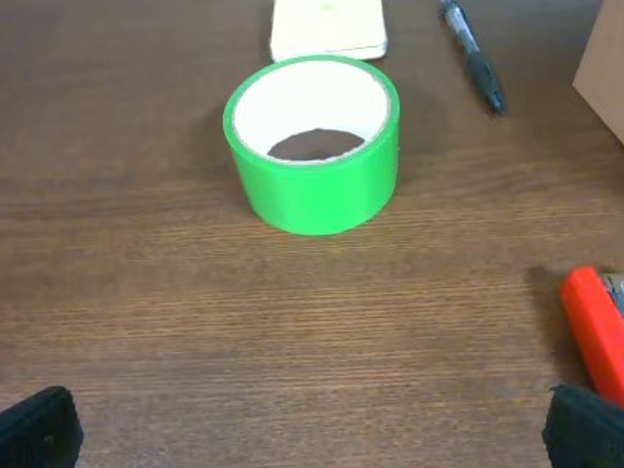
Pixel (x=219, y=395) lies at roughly 21.4 cm from the camera.
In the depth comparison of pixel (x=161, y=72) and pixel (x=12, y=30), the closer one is pixel (x=161, y=72).
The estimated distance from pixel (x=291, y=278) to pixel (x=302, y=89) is 11.1 cm.
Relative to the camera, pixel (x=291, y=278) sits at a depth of 24.6 cm.
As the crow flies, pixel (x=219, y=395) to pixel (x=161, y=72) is 25.5 cm.
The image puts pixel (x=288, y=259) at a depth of 25.3 cm.
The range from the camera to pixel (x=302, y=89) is 27.9 cm.
